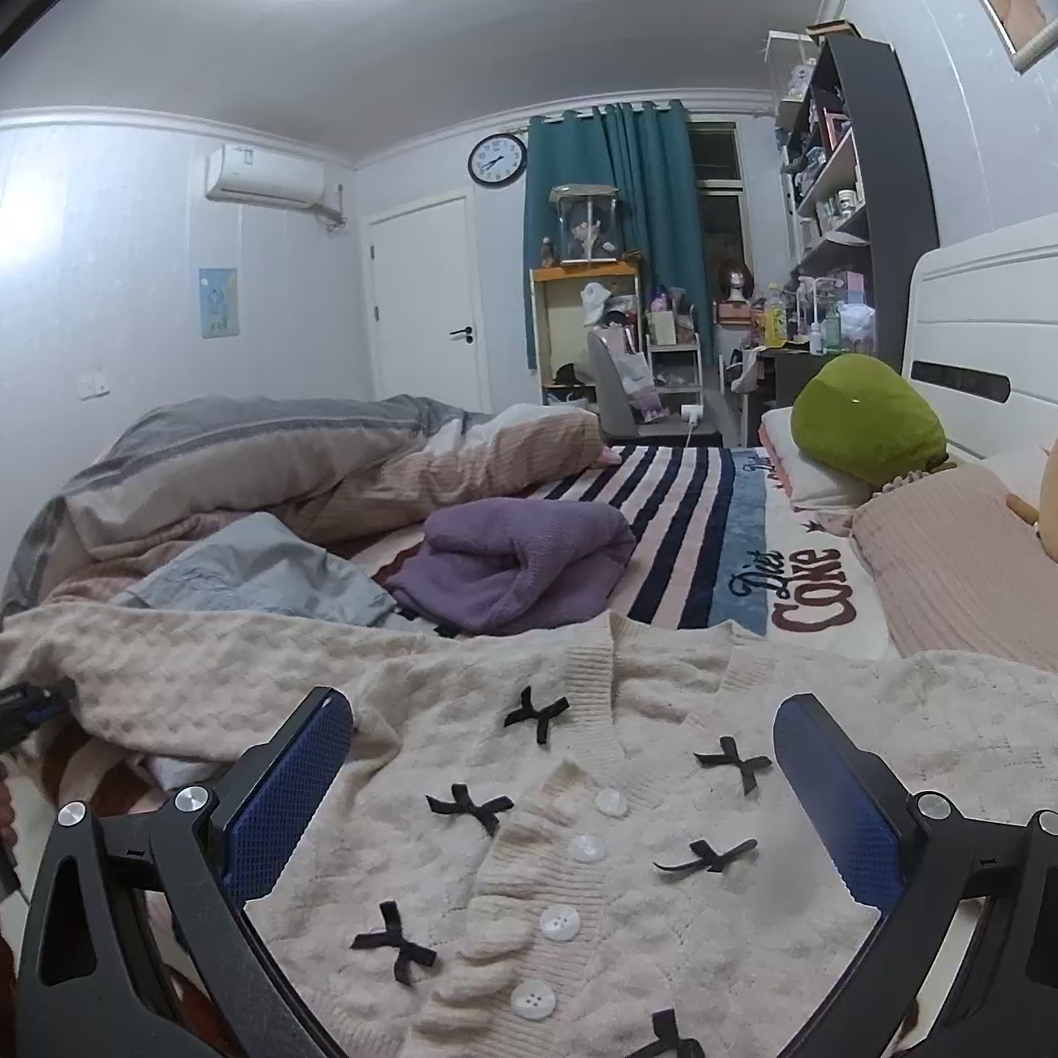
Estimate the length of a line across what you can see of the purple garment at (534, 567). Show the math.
Physical span: about 30.3 cm
Edges: (407, 561), (623, 572)
Span in pixels = sqrt((623 - 407)^2 + (572 - 561)^2) = 216 px
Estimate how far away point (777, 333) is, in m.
1.621
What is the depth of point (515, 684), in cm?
40.6
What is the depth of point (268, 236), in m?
2.346
